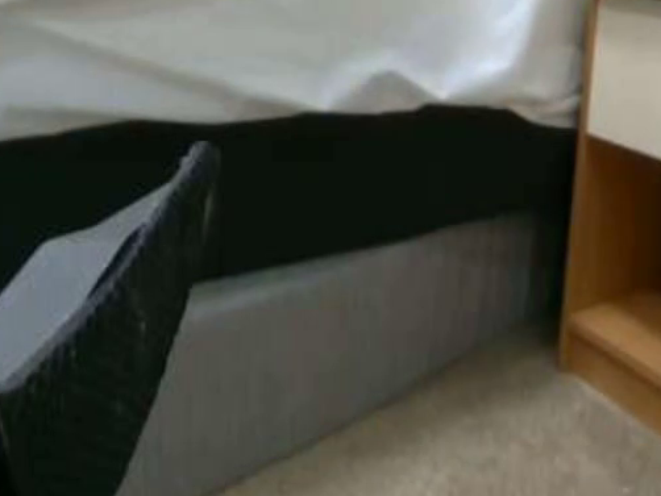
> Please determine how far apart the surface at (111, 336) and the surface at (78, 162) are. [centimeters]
54.9 centimeters.
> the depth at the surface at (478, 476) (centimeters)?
71.8 centimeters.
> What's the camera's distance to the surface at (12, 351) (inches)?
3.3 inches.
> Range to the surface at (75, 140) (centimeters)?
59.7 centimeters.
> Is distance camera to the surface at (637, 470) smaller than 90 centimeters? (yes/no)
Yes.
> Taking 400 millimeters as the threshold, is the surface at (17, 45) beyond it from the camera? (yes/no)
Yes.
